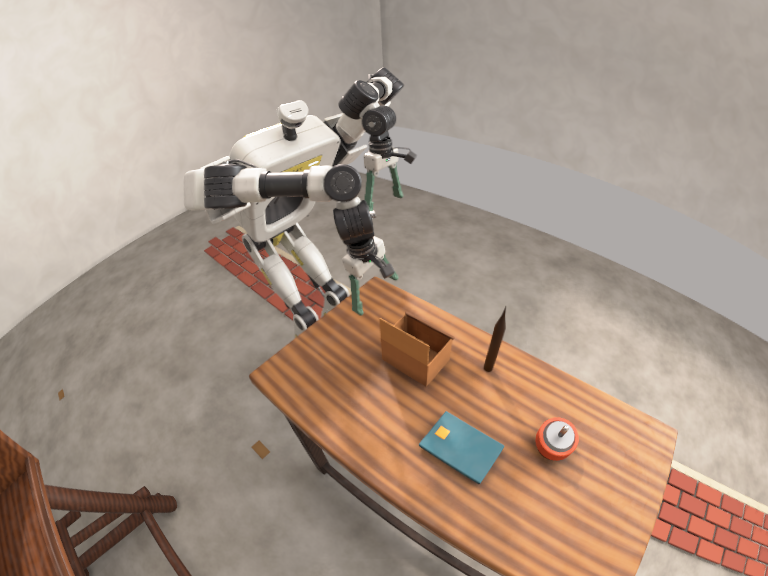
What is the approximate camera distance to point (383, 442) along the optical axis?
0.804 metres

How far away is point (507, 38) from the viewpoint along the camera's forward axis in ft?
12.260

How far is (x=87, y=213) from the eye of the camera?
9.003 feet

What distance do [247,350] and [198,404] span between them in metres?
0.486

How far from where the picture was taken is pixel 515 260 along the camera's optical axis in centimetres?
269.0

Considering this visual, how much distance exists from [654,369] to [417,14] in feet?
18.573

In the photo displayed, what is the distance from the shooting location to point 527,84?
13.090 feet

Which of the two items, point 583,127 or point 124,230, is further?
point 583,127

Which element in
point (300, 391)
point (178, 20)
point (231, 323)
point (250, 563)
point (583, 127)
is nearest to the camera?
point (300, 391)

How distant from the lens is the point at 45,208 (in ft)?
7.543

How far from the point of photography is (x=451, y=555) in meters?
1.081

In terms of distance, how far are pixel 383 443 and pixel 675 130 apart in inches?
191.62

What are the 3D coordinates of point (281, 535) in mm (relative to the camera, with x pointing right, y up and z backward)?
(-466, -1126, -1242)

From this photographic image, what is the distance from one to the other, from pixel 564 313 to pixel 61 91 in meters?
4.970

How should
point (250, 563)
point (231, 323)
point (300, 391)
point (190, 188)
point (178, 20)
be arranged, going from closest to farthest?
point (190, 188), point (300, 391), point (250, 563), point (231, 323), point (178, 20)

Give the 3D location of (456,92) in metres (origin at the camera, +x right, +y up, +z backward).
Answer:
(1.147, 3.092, -4.779)

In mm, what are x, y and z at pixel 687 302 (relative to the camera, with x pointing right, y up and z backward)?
(2638, -126, -2182)

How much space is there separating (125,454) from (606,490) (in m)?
2.301

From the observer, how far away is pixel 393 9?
4449 mm

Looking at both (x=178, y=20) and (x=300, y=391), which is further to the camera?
(x=178, y=20)

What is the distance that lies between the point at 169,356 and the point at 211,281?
2.655 feet

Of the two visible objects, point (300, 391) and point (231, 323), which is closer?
point (300, 391)

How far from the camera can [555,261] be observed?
2.663 m
